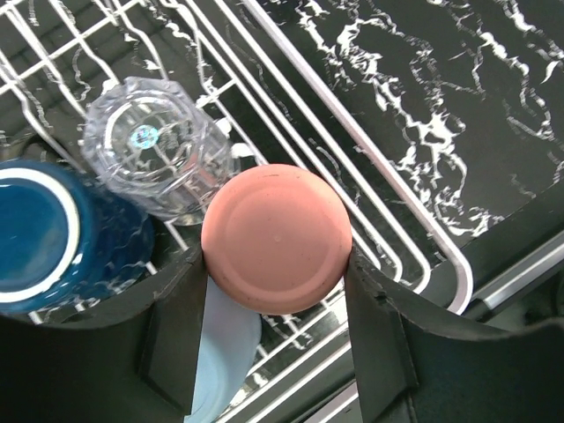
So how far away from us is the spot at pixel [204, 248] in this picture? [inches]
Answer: 5.4 inches
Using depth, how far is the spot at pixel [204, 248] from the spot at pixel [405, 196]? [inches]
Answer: 8.0 inches
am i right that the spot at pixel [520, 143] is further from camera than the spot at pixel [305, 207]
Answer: yep
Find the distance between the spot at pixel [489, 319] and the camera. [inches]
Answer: 3.0 inches
